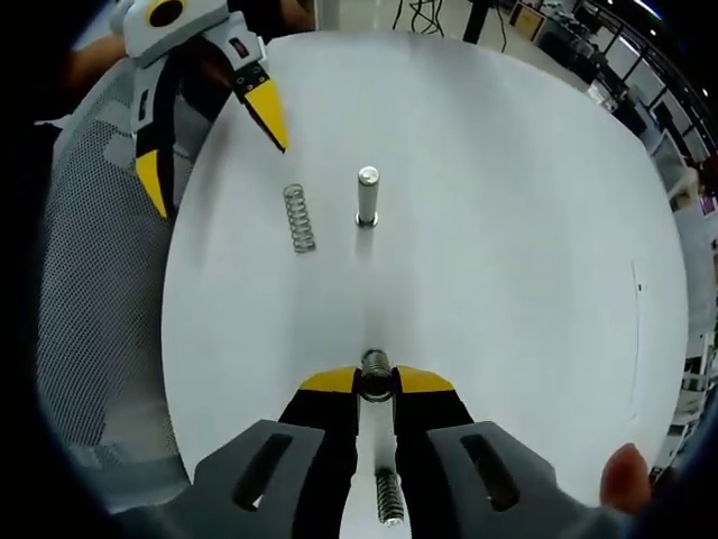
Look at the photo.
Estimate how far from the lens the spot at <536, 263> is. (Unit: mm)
168 mm.

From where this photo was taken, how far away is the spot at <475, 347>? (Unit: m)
0.15 m.

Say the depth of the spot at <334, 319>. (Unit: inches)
6 in.

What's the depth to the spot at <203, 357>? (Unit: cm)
14 cm.

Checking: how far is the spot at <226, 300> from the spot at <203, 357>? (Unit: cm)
5 cm.

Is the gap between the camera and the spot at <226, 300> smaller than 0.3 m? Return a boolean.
True

